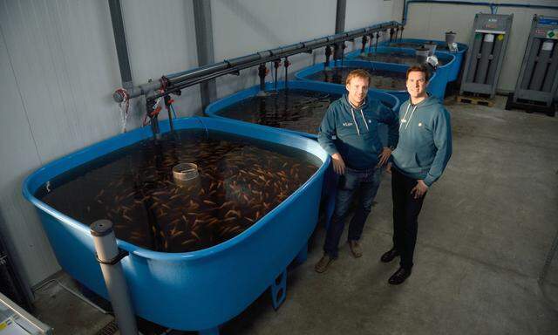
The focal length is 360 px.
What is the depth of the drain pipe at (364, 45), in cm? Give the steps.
Edge pixels: (365, 35), (362, 55)
Actual span ≈ 34.1 cm
Span in pixels = √((365 − 362)² + (55 − 35)²) = 20 px
Depth = focal length × actual span / span in pixels = 360 × 34.1 / 20 = 613.8 cm
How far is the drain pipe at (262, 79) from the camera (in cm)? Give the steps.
Edge pixels: (263, 63), (263, 95)
Actual span ≈ 34.7 cm
Span in pixels = 95 − 63 = 32 px
Depth = focal length × actual span / span in pixels = 360 × 34.7 / 32 = 390.4 cm
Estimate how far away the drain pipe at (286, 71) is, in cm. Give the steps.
Edge pixels: (286, 57), (286, 89)
Actual span ≈ 37.3 cm
Span in pixels = 89 − 57 = 32 px
Depth = focal length × actual span / span in pixels = 360 × 37.3 / 32 = 419.6 cm
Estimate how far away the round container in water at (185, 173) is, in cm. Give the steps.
Edge pixels: (172, 174), (199, 174)
Actual span ≈ 17.8 cm
Span in pixels = 199 − 172 = 27 px
Depth = focal length × actual span / span in pixels = 360 × 17.8 / 27 = 237.3 cm
